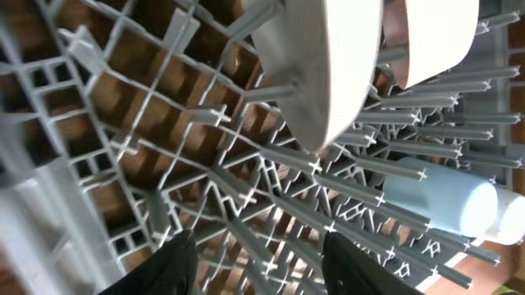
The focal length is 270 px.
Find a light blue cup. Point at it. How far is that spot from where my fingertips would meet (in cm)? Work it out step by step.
Where the fingertips would meet: at (259, 244), depth ≈ 9.5 cm
Light blue cup: at (453, 197), depth ≈ 25.5 cm
Forward = object depth − fingertip depth = 25.5 − 9.5 = 16.0 cm
Right of the fingertips ≈ 18.7 cm
Down from the fingertips ≈ 1.4 cm
Distance = √(forward² + right² + down²) = √(16.0² + 18.7² + 1.4²) = 24.7 cm
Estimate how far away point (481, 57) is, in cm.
33.4
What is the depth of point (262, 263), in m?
0.177
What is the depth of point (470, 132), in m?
0.300
